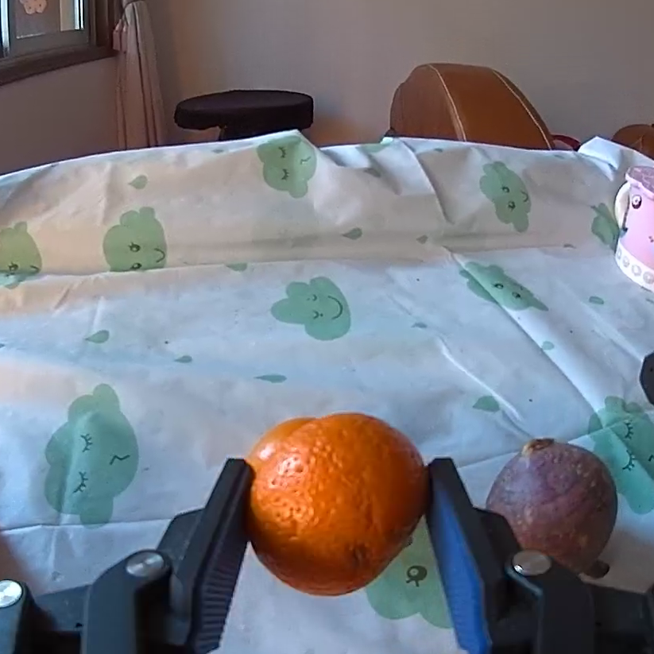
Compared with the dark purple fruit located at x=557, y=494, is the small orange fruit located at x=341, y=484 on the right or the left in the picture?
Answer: left
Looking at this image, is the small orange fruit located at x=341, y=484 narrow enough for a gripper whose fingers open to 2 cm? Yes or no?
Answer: no
